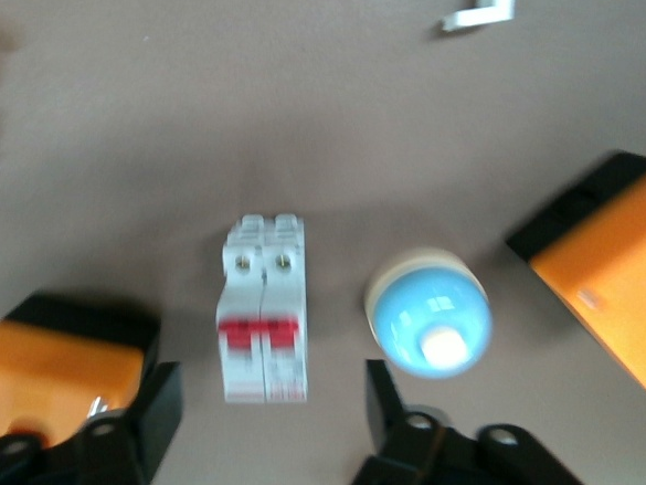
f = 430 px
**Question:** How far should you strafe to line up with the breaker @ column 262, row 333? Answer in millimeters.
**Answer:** left by 4

